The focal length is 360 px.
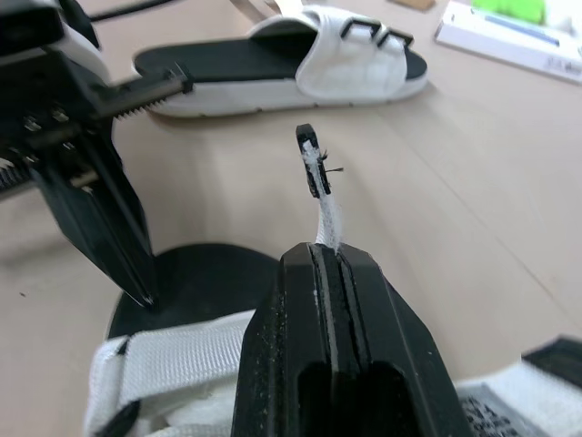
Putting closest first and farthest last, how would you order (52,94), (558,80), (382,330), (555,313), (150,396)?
(382,330), (150,396), (52,94), (555,313), (558,80)

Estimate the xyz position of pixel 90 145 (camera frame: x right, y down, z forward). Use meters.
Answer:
(-0.081, -0.030, 0.142)

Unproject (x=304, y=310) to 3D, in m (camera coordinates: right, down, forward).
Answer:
(0.003, 0.016, 0.063)

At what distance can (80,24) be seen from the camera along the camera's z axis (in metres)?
0.16

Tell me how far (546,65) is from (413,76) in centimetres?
26.3

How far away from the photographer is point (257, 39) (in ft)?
0.94

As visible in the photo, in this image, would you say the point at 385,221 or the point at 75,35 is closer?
the point at 75,35

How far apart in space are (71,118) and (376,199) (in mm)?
176

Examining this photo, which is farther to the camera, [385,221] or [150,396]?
[385,221]

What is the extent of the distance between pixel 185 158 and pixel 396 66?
196 mm

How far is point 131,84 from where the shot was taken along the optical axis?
0.513 feet

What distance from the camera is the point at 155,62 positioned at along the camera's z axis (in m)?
0.24

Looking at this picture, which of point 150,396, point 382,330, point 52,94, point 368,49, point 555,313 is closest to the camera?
point 382,330

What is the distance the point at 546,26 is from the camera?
1.677 ft

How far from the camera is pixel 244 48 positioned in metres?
0.27

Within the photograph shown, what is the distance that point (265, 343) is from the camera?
0.06 meters

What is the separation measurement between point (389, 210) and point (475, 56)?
14.06 inches

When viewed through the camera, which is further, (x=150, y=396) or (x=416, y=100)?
(x=416, y=100)

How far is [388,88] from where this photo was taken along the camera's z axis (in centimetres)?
30.9

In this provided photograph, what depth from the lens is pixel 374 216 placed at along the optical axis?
22.4 cm

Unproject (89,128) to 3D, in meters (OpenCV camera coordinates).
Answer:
(-0.082, -0.037, 0.143)

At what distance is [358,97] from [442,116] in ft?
0.30

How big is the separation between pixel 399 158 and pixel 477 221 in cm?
7.3
